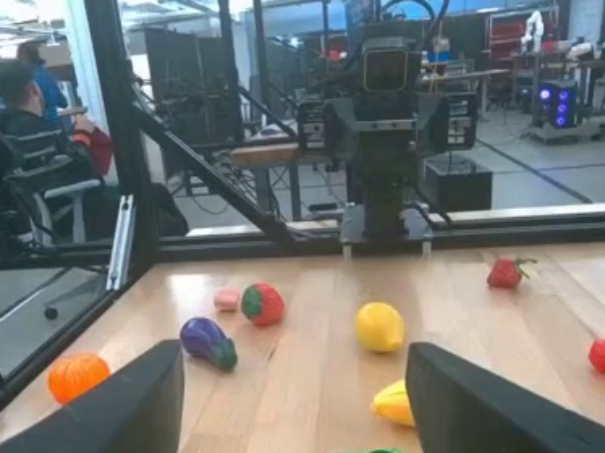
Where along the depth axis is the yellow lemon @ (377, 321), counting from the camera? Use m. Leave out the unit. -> 0.470
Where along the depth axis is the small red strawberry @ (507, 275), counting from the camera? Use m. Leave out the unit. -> 0.578
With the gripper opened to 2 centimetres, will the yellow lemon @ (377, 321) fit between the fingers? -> nope
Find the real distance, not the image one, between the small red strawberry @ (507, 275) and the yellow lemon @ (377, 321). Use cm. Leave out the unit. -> 20.6
